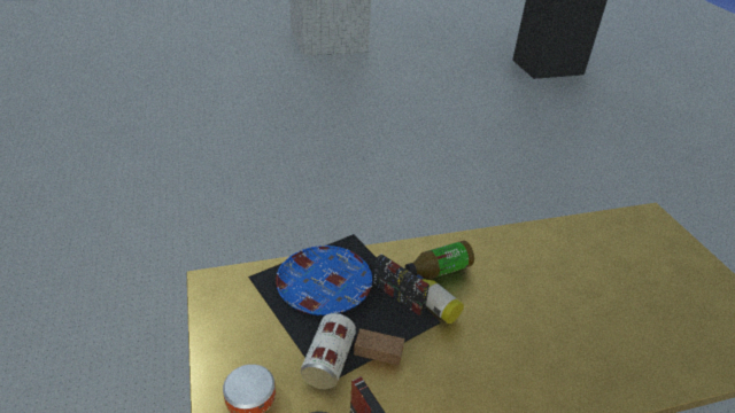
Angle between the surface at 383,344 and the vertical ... 89°
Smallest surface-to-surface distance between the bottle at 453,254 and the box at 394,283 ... 3.6 centimetres
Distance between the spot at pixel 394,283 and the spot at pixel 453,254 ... 15.0 centimetres
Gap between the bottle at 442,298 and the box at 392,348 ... 9.8 centimetres
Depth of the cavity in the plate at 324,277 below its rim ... 1.5 centimetres
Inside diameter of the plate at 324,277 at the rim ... 19.1 centimetres
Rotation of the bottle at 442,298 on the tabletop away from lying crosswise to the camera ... 49°
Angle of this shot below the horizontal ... 38°
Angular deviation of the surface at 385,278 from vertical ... 0°
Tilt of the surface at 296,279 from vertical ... 90°
